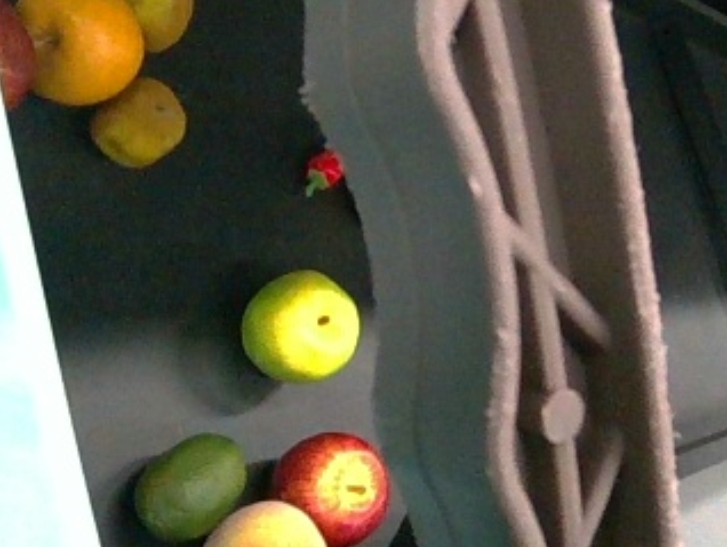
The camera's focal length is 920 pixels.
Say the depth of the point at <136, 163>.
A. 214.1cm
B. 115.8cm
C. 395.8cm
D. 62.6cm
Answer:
D. 62.6cm
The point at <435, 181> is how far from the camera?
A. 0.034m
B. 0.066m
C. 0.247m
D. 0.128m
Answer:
B. 0.066m
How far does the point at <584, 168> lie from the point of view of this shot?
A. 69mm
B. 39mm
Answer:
A. 69mm
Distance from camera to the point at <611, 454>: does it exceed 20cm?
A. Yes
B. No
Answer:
B. No
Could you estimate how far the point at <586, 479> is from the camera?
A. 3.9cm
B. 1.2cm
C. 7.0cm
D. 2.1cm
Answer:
C. 7.0cm
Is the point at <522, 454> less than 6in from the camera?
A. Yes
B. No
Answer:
A. Yes
